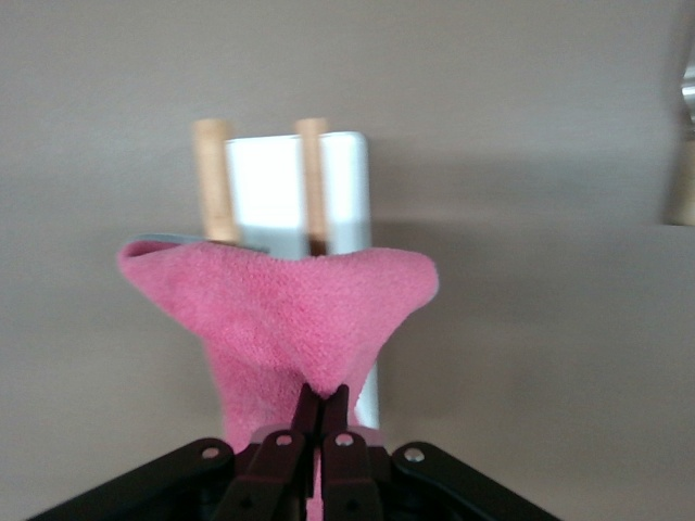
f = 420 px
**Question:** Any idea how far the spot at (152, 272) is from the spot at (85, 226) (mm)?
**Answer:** 191 mm

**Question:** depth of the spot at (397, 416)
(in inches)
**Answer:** 13.9 in

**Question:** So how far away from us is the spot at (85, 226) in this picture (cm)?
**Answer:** 31.7 cm

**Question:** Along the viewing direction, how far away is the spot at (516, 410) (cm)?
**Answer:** 35.3 cm

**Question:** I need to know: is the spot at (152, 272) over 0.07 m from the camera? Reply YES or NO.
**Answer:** YES

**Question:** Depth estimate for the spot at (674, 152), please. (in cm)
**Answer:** 30.5 cm

